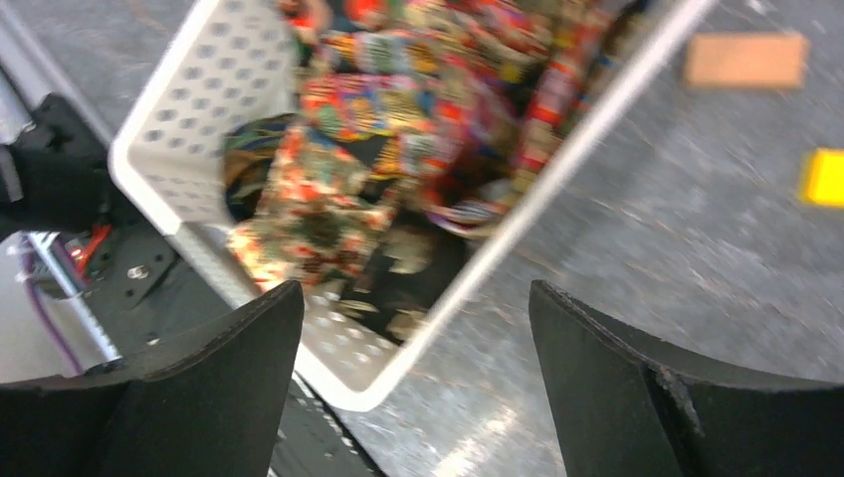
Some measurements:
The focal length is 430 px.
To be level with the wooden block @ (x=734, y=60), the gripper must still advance 5.1 in.
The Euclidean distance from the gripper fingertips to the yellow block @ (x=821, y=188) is 8.4 in.
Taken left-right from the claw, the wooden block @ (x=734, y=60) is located 6.4 in right.
